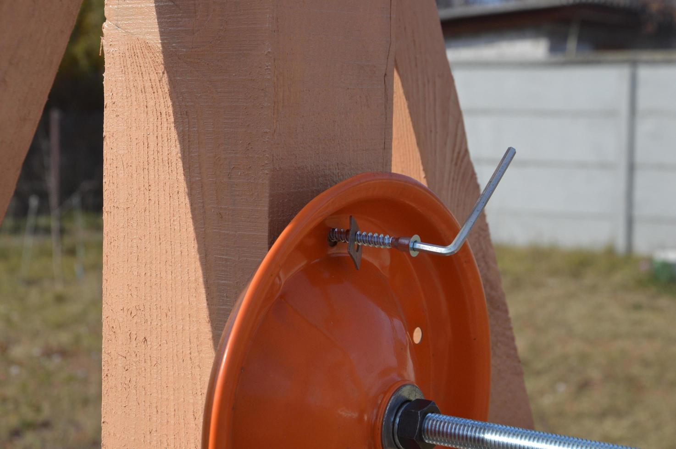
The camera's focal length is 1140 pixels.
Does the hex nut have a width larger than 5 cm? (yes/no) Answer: No.
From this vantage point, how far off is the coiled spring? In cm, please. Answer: 57.4 cm.
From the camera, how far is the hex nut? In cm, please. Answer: 57.0 cm.
